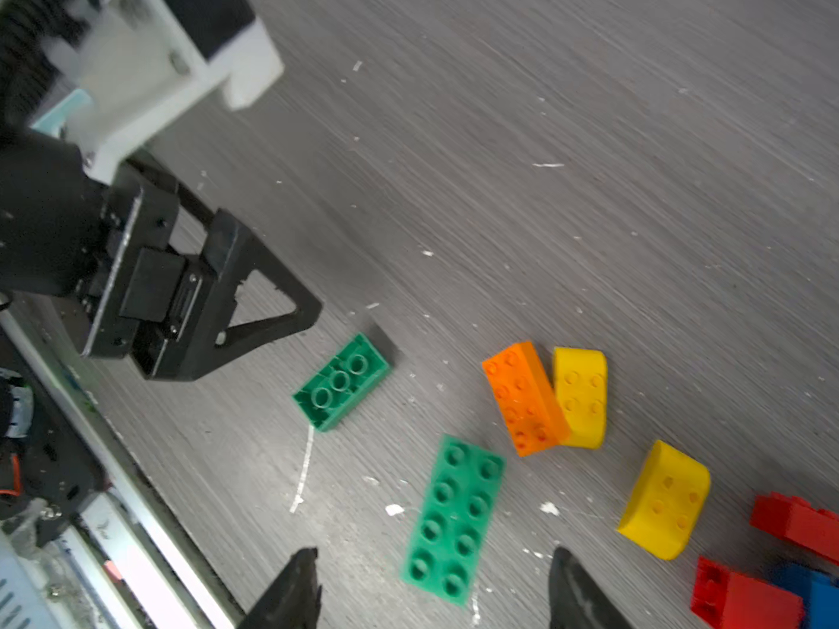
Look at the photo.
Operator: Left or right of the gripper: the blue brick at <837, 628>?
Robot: right
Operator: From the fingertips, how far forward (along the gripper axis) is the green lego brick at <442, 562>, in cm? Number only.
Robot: 5.7
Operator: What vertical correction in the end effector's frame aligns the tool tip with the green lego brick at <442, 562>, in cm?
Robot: down 7.7
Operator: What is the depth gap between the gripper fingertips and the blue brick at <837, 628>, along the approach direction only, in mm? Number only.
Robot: 66
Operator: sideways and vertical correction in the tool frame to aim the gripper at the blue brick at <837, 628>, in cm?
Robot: right 21.3, then down 13.7
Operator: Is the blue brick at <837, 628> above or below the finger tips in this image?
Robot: below
